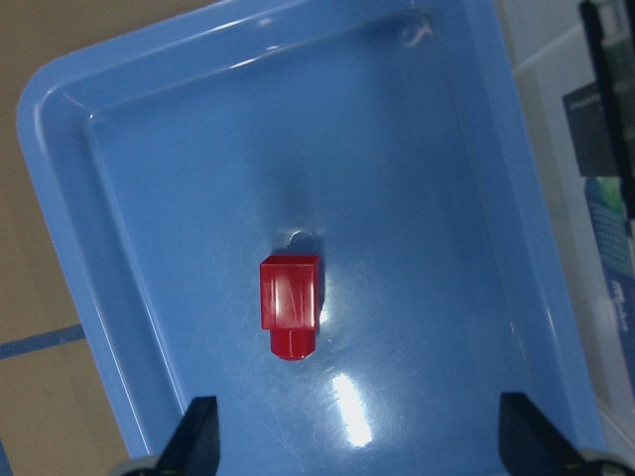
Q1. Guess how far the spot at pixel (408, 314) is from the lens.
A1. 278 mm

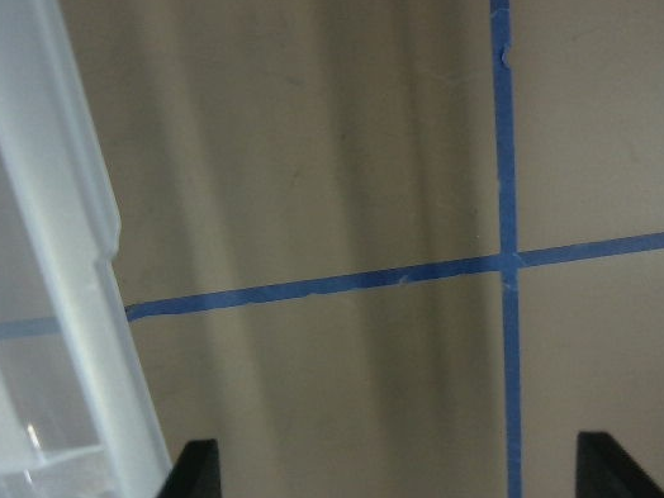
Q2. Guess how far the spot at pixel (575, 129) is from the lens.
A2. 315 mm

